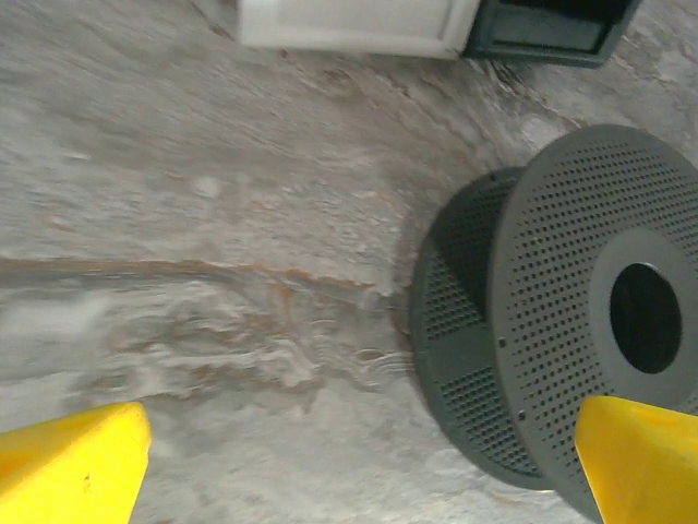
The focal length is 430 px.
Say how far the tool tip is from the dark grey round plastic spool at <604, 204>. Use centimetres. Roughly is fine. Say it as you would aloud.

eighteen centimetres

